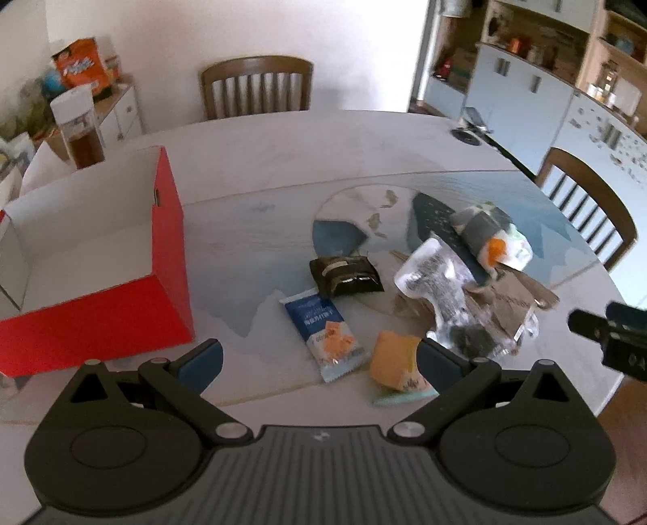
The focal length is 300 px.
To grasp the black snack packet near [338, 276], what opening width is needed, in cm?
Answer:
4.1cm
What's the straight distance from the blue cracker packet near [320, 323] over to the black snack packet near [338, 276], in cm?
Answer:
5.3cm
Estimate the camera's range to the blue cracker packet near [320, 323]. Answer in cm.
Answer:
27.7cm
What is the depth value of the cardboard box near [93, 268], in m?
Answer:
0.302m
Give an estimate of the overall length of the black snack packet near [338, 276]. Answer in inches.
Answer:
2.6in
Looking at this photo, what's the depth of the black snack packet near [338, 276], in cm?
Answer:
30.2cm
